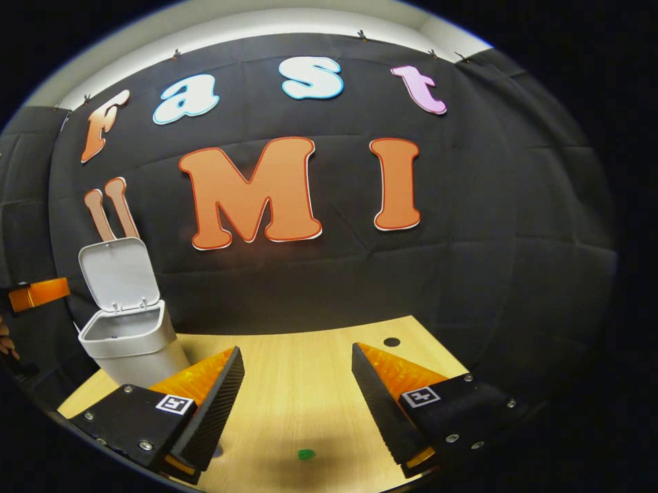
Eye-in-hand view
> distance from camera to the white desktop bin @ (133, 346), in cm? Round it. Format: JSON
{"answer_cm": 25}
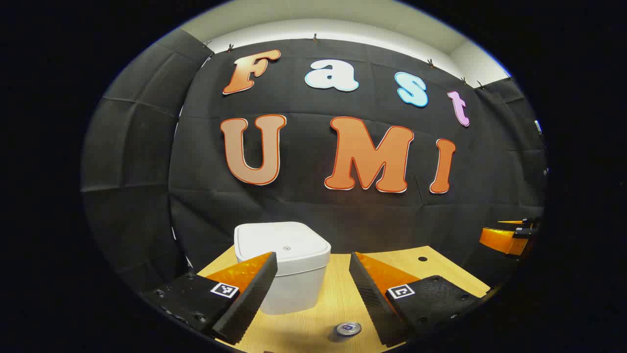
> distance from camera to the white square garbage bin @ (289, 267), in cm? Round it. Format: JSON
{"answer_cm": 27}
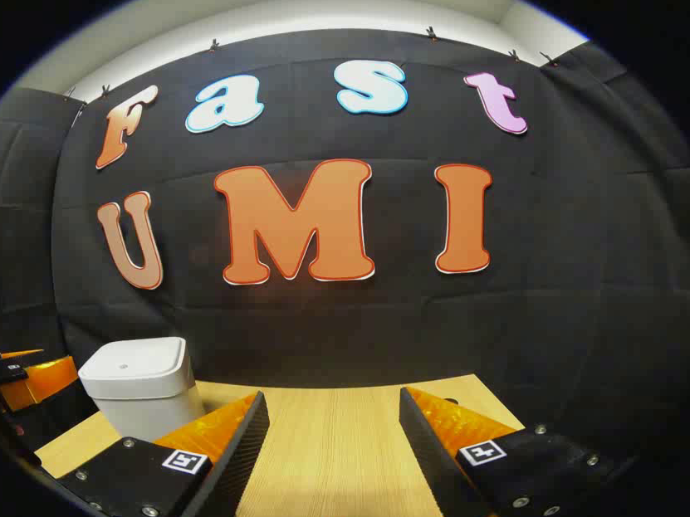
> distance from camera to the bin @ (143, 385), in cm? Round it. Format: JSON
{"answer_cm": 31}
